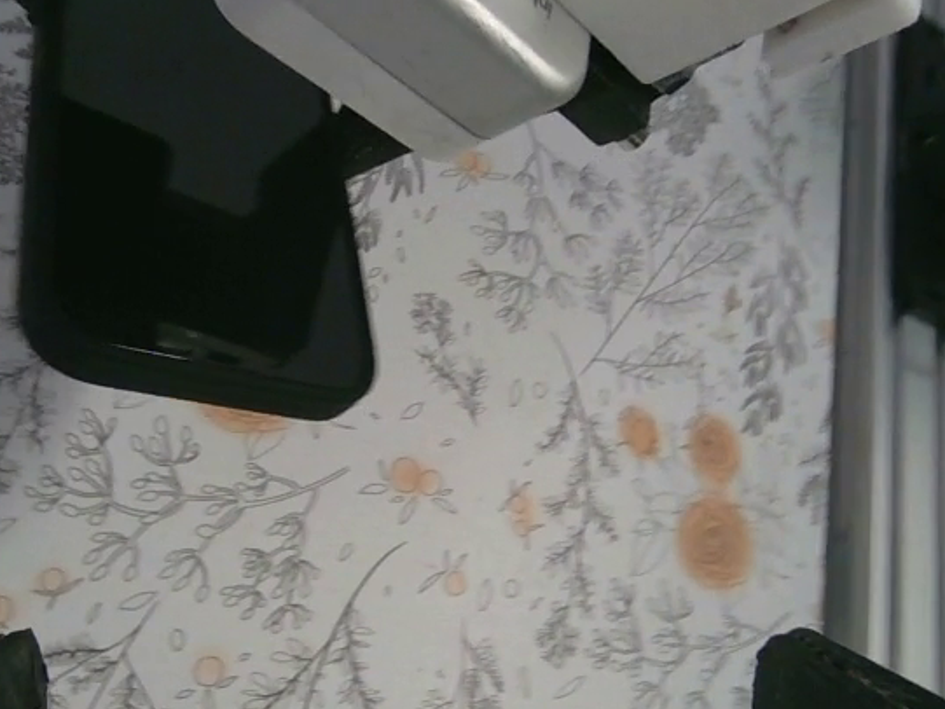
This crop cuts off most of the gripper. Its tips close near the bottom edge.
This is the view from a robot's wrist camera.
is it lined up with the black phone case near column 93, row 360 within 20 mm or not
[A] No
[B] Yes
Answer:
A
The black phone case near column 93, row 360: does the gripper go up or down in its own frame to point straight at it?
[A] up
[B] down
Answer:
A
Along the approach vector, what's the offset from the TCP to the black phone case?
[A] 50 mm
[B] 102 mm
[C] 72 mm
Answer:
A
